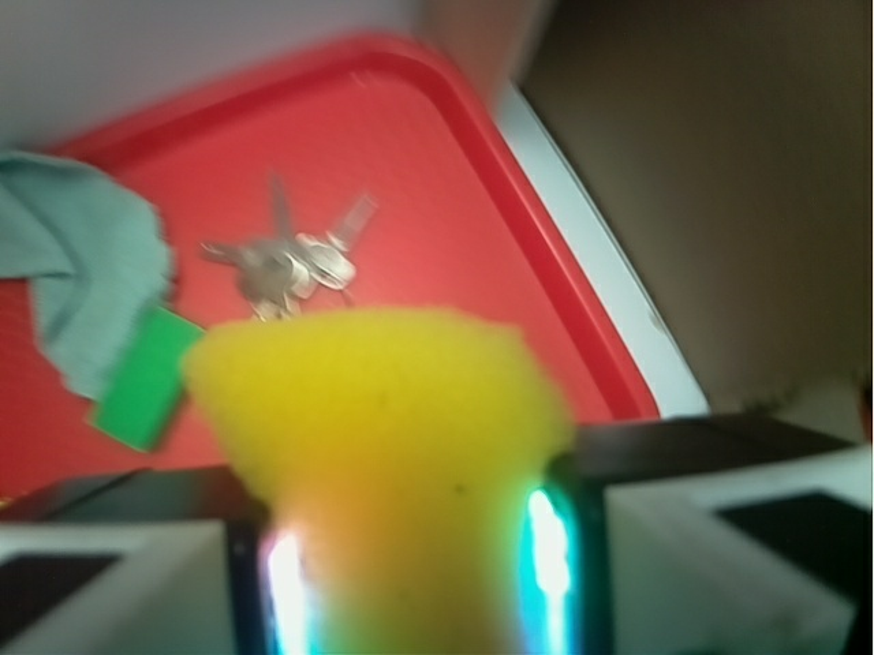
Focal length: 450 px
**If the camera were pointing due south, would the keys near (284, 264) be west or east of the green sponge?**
west

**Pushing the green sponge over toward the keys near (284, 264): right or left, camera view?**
right

